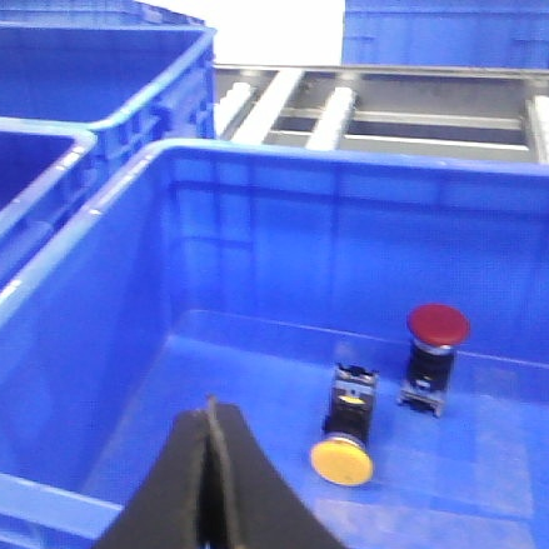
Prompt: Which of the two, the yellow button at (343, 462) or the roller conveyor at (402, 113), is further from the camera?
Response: the roller conveyor

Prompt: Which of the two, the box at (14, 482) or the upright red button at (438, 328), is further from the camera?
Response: the upright red button

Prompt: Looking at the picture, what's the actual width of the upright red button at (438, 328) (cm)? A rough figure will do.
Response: about 4 cm

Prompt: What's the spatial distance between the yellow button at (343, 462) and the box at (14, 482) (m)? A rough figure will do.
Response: about 0.24 m

